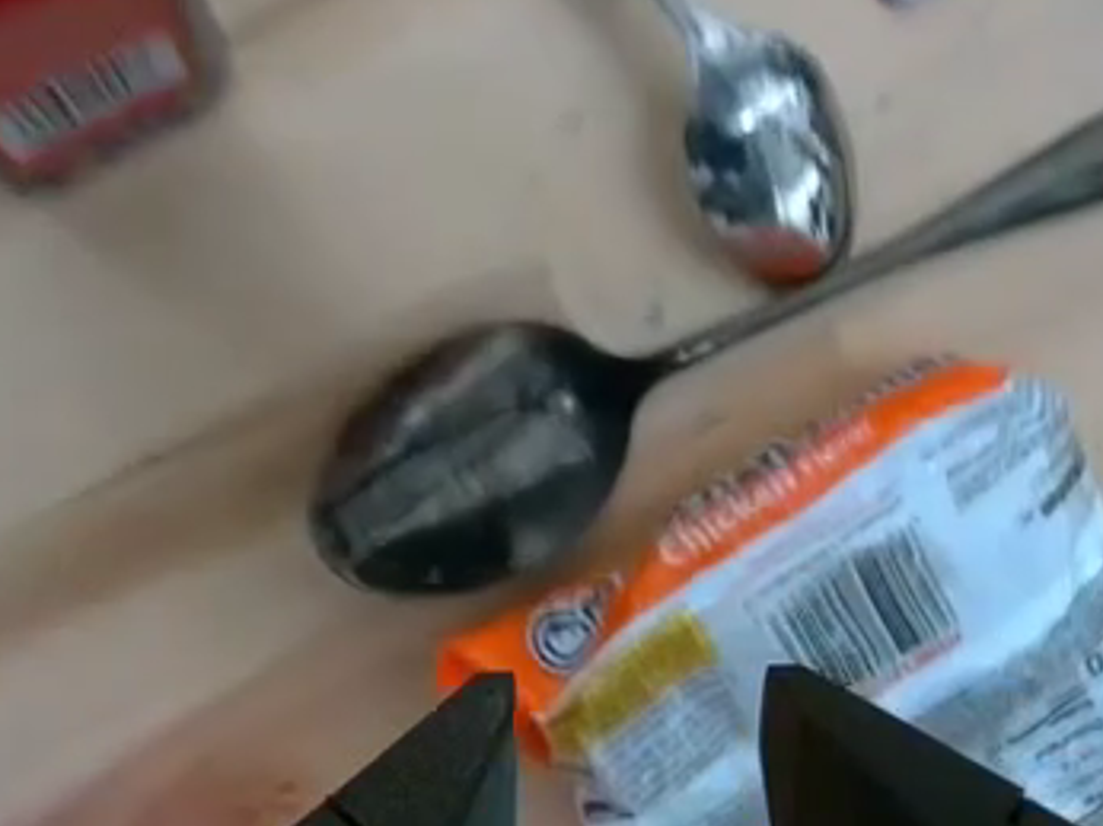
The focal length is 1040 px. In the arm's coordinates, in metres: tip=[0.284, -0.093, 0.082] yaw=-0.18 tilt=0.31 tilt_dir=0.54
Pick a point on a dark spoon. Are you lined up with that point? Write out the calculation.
Dark spoon: at (476, 470)
Where the gripper would land: (505, 575)
Offset right in the picture ~ -0.006 m
Offset up in the picture ~ 0.019 m
Picture right, in the arm's axes = (cos(yaw), sin(yaw)) = (cos(-0.18), sin(-0.18)) = (0.984, -0.179)
Picture up, in the arm's axes = (-sin(yaw), cos(yaw)) = (0.179, 0.984)
Move = offset right * picture right + offset up * picture up = -0.006 * (0.984, -0.179) + 0.019 * (0.179, 0.984) = (-0.003, 0.020) m
New position = tip + move = (0.284, -0.093) + (-0.003, 0.020) = (0.281, -0.073) m
Length of the move = sqrt((-0.003)**2 + 0.020**2) = 0.02022 m
Lined up (within 0.02 m)? 0.02022 >= 0.02, so no
